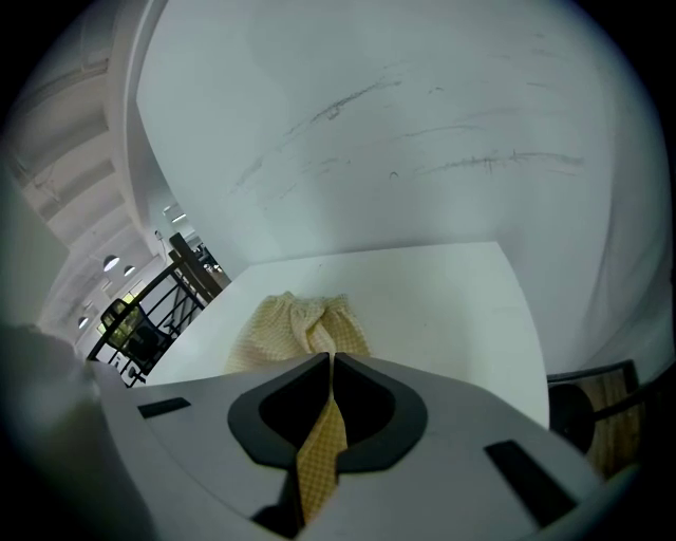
(1) How far off is the spot at pixel x=313, y=284 from whoever took this picture? (Unit: centimetres) Digits only.
Solution: 32.9
(2) Answer this for the image: the spot at pixel x=320, y=284 closer to the camera than the spot at pixel x=404, y=183? Return a boolean.
Solution: False
(3) How far would I have to move to get from the spot at pixel x=404, y=183 to the spot at pixel x=364, y=134 in a straight line? (Unit: centimetres) Digits only.
Solution: 10.6
(4) Quick one: depth of the spot at pixel x=364, y=134? (Unit: centimetres) Digits only.
Solution: 21.5
